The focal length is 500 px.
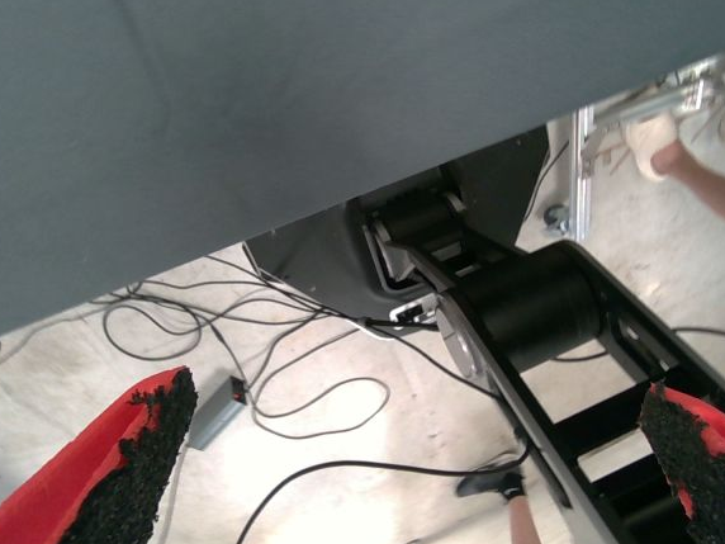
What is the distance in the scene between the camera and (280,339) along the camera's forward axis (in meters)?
1.27

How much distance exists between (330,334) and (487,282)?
81.4cm

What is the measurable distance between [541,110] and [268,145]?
0.442ft

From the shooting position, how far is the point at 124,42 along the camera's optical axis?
181 millimetres

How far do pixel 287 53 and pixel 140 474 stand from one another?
0.561ft

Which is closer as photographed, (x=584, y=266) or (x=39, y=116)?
(x=39, y=116)

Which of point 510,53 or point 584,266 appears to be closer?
point 510,53

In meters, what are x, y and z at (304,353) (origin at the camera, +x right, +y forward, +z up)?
(-0.152, 1.312, -0.215)

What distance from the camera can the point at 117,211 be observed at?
21.1 centimetres

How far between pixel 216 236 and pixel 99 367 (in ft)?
3.78

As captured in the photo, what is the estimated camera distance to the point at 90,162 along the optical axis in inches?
7.83

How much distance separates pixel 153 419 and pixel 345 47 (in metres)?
0.17

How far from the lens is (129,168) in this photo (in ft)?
0.67

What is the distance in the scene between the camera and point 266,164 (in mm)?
218

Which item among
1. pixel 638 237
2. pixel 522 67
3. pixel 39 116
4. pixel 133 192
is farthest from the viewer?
pixel 638 237

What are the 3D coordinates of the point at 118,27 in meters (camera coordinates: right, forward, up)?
(-0.087, 0.179, 0.088)

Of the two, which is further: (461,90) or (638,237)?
(638,237)

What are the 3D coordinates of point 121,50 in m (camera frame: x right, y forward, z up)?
(-0.088, 0.182, 0.081)

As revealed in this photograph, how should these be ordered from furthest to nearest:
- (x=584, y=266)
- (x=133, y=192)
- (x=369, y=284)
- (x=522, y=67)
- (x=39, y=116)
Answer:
(x=369, y=284) > (x=584, y=266) > (x=522, y=67) > (x=133, y=192) > (x=39, y=116)

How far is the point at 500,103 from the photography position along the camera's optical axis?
0.23 metres

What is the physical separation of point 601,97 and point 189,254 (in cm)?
21.7

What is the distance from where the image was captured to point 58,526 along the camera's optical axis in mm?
61

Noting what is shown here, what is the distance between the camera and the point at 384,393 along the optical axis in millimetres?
1465
